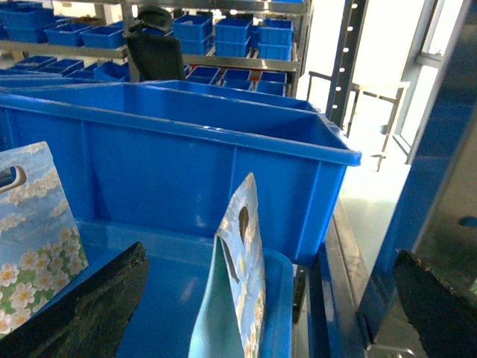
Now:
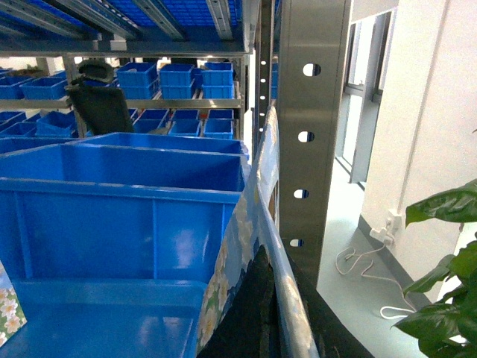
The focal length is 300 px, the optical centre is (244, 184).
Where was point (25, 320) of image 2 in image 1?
[87, 263]
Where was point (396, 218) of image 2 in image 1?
hidden
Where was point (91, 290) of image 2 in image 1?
[153, 241]
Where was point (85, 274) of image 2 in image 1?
[147, 223]
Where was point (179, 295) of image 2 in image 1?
hidden
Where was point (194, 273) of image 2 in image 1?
[268, 238]
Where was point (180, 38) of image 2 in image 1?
out of view
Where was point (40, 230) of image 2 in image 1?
[105, 168]
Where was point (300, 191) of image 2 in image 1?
out of view
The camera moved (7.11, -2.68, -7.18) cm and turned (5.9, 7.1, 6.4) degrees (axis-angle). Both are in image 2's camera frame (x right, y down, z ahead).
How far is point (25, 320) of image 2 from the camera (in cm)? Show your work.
Match in image 1: (87, 263)
Lens distortion: small
Without the rotation = (87, 263) rotated by (-5.9, -7.1, -6.4) degrees = (42, 326)
Shift in x = 42 - 25 = 17 px
Pixels from centre = 42 - 244 = -202 px
Depth = (focal length · move right - pixels from centre · move ahead) / shift = (300 · 7.11 - (-202) · (-7.18)) / 17 = (2133 - 1450.36) / 17 = 682.64 / 17 = 40.2 cm
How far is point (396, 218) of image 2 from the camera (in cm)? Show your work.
Match in image 1: hidden, so can't triangulate
Depth by eye ≈ 162.8 cm
